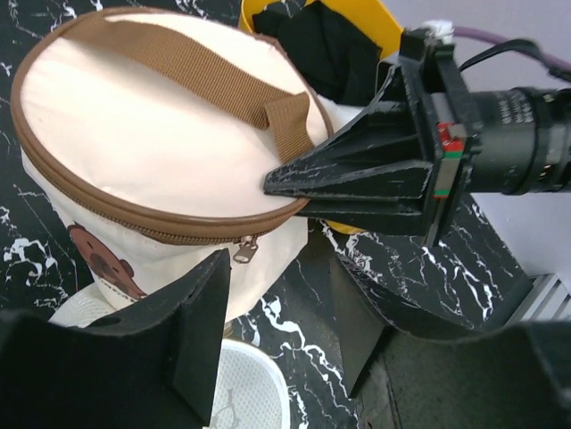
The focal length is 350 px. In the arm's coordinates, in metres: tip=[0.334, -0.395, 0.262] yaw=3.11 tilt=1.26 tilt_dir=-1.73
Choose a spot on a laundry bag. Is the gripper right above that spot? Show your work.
Laundry bag: pixel (155, 116)
Spot straight below the gripper: (194, 315)
Offset right in the picture ≈ -0.060 m
Offset up in the picture ≈ 0.073 m
Picture right, in the arm's axes = (cos(yaw), sin(yaw)) = (cos(3.11), sin(3.11)) = (-1.000, 0.032)
Picture up, in the arm's axes = (-sin(yaw), cos(yaw)) = (-0.032, -1.000)
Move = offset right · picture right + offset up · picture up = -0.060 · (-1.000, 0.032) + 0.073 · (-0.032, -1.000) = (0.058, -0.075) m
Goal = tip + move = (0.334, -0.395) + (0.058, -0.075) = (0.392, -0.470) m
Length of the move = √(0.058² + (-0.075)²) = 0.095 m
Lined up (within 0.02 m)? 0.095 ≥ 0.02, so no
